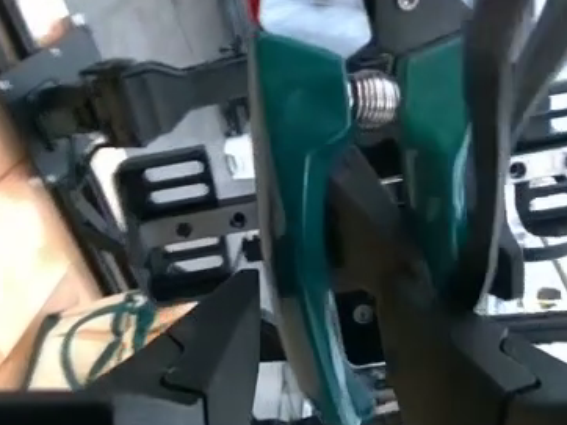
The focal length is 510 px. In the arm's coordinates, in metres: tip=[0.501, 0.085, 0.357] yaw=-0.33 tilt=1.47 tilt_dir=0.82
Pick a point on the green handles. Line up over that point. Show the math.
Green handles: pixel (296, 174)
Spot straight below the gripper: (311, 298)
Gap right in the picture ≈ -0.022 m
Gap up in the picture ≈ 0.015 m
Picture right, in the arm's axes = (cos(yaw), sin(yaw)) = (cos(-0.33), sin(-0.33)) = (0.946, -0.324)
Picture up, in the arm's axes = (-sin(yaw), cos(yaw)) = (0.324, 0.946)
Move = gap right × picture right + gap up × picture up = -0.022 × (0.946, -0.324) + 0.015 × (0.324, 0.946) = (-0.016, 0.021) m
New position = tip + move = (0.501, 0.085) + (-0.016, 0.021) = (0.485, 0.106) m
Length of the move = √((-0.016)² + 0.021²) = 0.026 m
Already lined up (within 0.02 m)? 0.026 ≥ 0.02, so no
